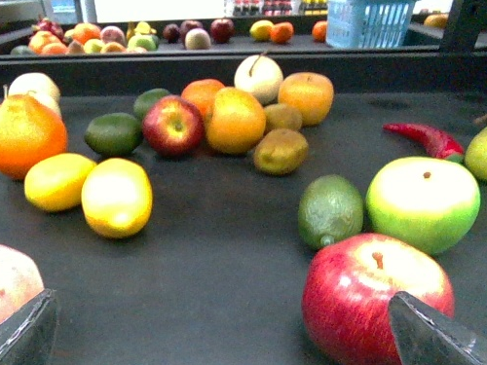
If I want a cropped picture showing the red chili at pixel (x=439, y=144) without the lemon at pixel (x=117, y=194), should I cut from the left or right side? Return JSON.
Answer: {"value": "left"}
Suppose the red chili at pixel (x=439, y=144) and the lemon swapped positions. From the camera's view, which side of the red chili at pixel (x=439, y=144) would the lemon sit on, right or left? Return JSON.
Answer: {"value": "right"}
